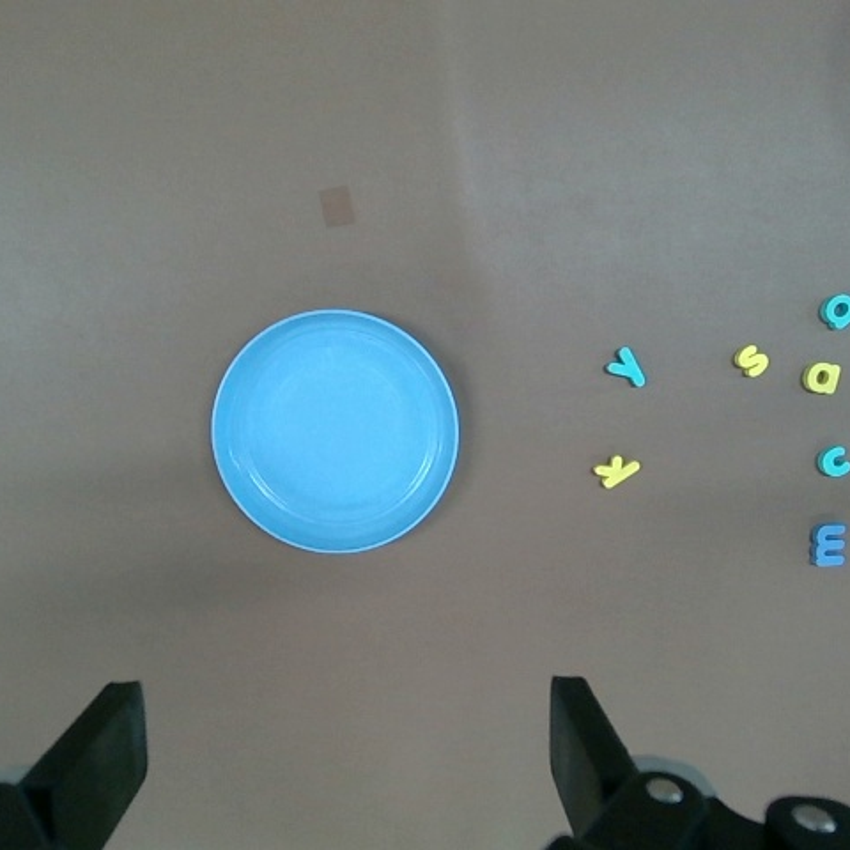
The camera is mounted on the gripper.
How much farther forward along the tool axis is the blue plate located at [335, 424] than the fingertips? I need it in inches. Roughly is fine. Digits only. 16
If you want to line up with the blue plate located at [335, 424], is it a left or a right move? left
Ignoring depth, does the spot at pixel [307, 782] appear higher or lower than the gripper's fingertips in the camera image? lower
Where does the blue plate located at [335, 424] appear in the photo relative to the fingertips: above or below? above
